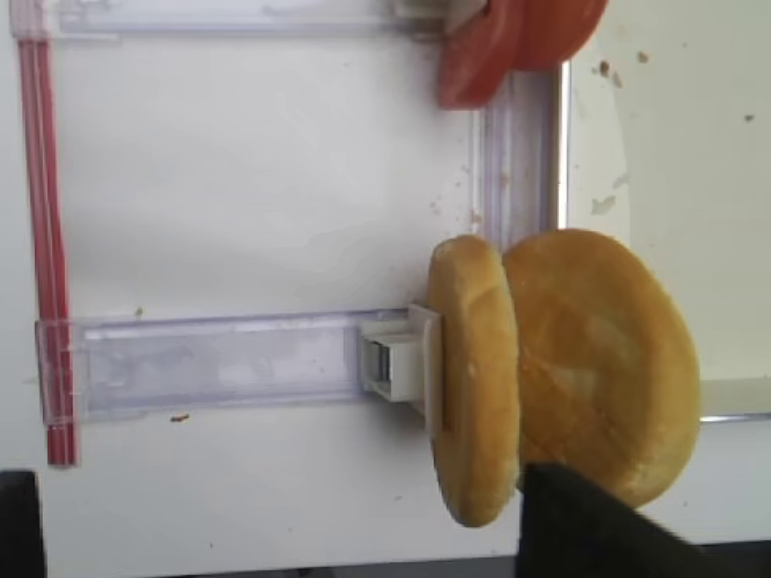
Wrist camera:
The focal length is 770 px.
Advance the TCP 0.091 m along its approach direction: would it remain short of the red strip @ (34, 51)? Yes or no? Yes.
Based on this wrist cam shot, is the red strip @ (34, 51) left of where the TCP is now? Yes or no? Yes.
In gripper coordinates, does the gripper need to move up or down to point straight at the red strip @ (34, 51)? Up.
